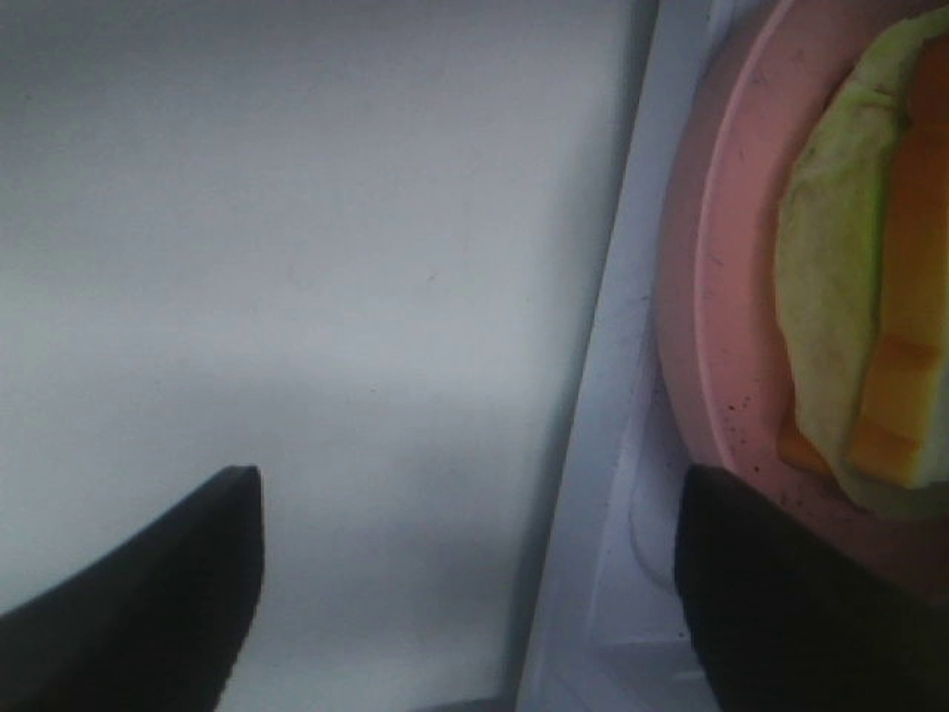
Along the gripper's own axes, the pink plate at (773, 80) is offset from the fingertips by 10 centimetres to the right, 6 centimetres up and 14 centimetres forward.
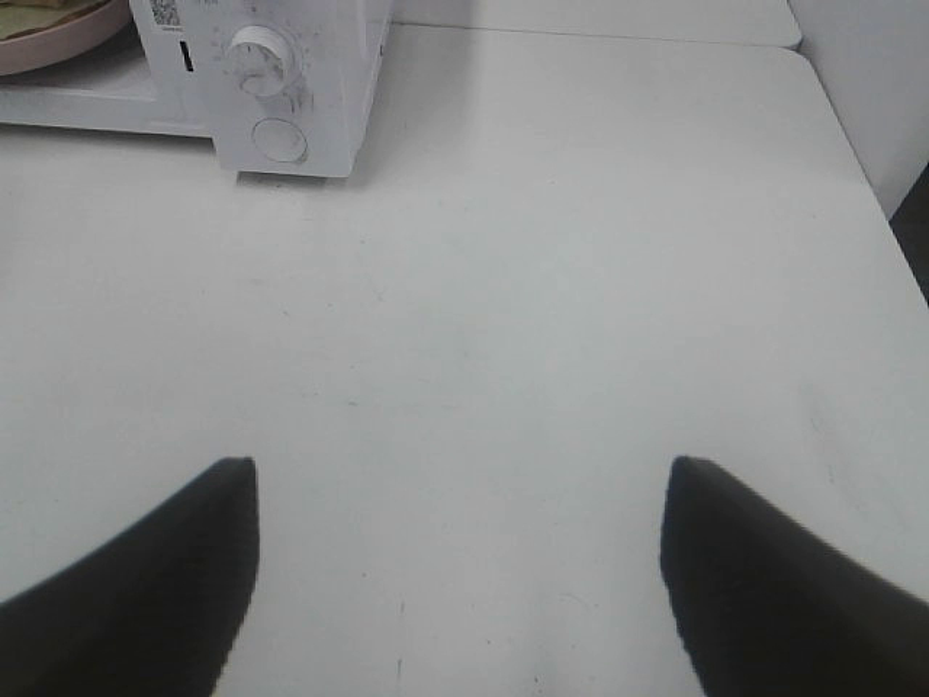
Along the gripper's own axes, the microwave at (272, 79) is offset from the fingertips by 11 centimetres to the left, 5 centimetres up and 36 centimetres forward.
